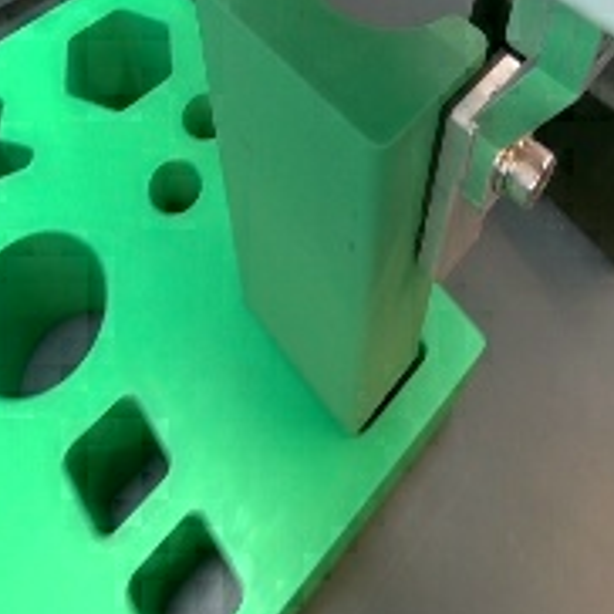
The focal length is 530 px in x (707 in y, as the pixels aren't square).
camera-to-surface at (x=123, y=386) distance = 186 mm
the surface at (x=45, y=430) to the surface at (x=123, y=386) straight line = 26 mm
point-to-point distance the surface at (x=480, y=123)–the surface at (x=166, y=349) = 129 mm
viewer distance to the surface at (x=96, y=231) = 209 mm
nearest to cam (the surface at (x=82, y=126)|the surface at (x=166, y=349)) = the surface at (x=166, y=349)
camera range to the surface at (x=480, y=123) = 101 mm
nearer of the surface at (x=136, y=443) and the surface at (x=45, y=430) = the surface at (x=45, y=430)
